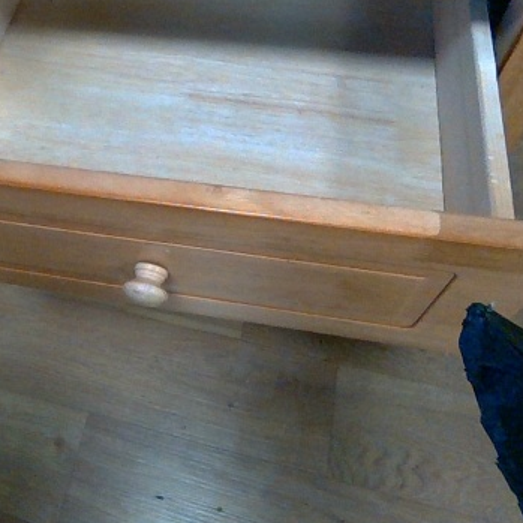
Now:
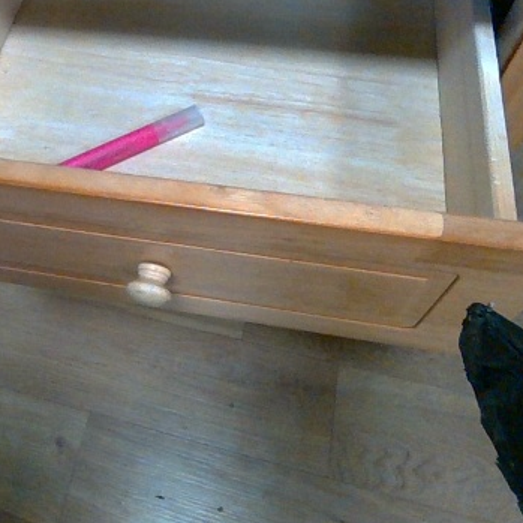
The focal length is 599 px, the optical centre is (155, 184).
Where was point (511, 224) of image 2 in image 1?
[508, 222]
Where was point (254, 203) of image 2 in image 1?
[250, 202]
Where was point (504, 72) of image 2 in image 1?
[501, 71]
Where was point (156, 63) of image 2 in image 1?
[153, 63]
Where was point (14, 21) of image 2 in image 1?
[11, 22]
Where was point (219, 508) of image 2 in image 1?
[218, 508]
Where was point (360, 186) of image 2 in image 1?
[358, 185]
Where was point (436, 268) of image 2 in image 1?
[434, 268]
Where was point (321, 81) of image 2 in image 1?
[318, 80]
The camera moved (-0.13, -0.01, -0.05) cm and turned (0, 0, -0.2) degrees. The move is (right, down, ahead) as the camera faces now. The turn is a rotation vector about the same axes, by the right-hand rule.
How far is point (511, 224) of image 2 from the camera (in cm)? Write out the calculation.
Same point in image 1: (508, 222)
Lens distortion: small
Corrected for the turn = (508, 222) rotated by (0, 0, 0.2) degrees = (508, 223)
Parallax in x = 508 − 511 = -3 px, too small to triangulate
Depth by eye ≈ 24.5 cm
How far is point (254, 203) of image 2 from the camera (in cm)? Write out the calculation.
Same point in image 1: (250, 202)
Lens distortion: small
Corrected for the turn = (250, 202) rotated by (0, 0, 0.2) degrees = (250, 202)
Parallax in x = 250 − 254 = -4 px, too small to triangulate
Depth by eye ≈ 26.0 cm
